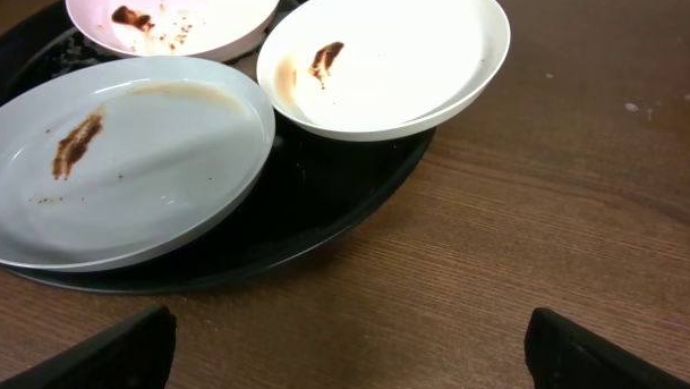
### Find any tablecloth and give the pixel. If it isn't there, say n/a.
n/a

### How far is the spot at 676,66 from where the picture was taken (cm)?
31.8 cm.

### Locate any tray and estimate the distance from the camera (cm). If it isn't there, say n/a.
328,203, 23.1 cm

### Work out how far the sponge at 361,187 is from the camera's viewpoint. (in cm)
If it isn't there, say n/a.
n/a

